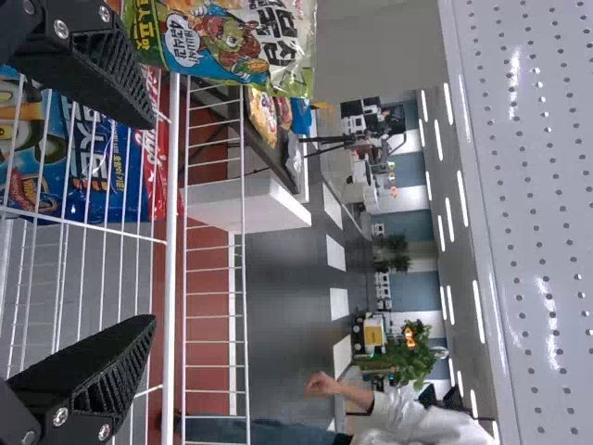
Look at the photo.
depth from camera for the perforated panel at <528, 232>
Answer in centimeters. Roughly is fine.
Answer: Approximately 34 centimeters.
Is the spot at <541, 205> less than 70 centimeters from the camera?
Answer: Yes
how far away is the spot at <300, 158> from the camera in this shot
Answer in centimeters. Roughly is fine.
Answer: Estimated at 176 centimeters.
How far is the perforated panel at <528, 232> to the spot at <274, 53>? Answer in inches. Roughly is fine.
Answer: About 13 inches.
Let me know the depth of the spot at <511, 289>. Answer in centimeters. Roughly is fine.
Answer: That's 34 centimeters.
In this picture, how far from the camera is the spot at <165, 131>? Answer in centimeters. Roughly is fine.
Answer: That's 47 centimeters.
